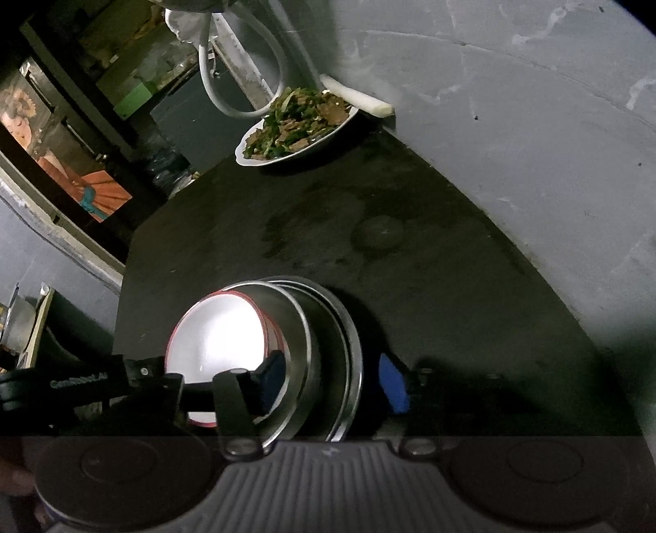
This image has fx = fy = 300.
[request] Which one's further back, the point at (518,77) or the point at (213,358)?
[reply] the point at (213,358)
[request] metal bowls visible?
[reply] yes
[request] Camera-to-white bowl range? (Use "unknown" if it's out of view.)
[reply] 17.0 cm
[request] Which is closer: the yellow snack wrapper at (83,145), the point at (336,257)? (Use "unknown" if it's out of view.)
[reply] unknown
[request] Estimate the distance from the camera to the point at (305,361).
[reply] 14.8 cm
